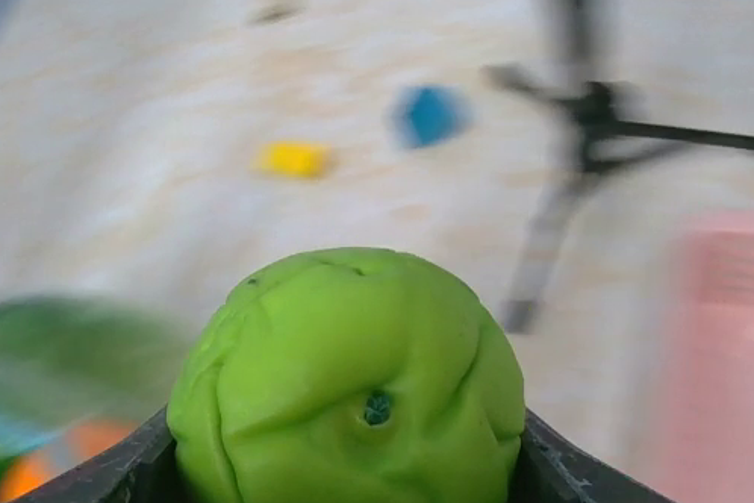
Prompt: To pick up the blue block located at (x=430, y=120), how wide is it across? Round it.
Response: Roughly 5 centimetres.

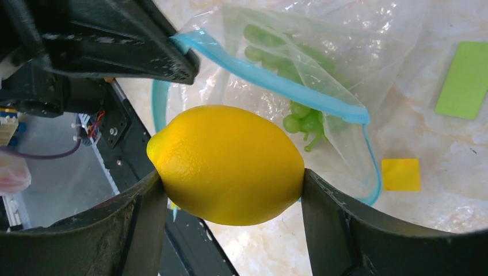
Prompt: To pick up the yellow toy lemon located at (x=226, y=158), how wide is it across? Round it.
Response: Roughly 6 centimetres.

